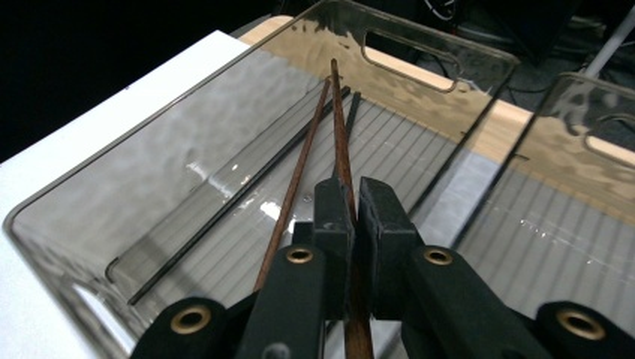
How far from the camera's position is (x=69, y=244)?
0.608ft

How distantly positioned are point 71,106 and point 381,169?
0.52 metres

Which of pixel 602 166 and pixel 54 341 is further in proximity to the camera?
pixel 602 166

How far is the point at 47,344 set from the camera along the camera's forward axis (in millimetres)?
192

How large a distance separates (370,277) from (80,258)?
19.3 centimetres

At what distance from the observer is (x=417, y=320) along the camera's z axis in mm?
69

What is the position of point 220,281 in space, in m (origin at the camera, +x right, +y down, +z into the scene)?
(-0.061, 0.065, 0.207)

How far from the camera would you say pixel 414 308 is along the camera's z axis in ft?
0.23

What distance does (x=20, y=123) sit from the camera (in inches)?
17.75

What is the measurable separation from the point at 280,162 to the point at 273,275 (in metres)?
0.20

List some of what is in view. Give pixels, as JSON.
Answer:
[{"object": "brown chopstick", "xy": [339, 127]}]

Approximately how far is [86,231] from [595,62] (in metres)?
1.55

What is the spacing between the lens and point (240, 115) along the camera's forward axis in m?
0.25

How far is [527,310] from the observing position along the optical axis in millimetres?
188

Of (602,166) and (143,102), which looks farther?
(143,102)

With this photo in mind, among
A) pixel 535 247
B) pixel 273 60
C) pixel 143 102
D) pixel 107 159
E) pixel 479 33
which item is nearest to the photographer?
pixel 107 159

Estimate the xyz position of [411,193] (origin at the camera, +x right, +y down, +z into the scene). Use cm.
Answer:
(6.9, 1.0, 23.7)

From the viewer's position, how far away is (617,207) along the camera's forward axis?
218 millimetres
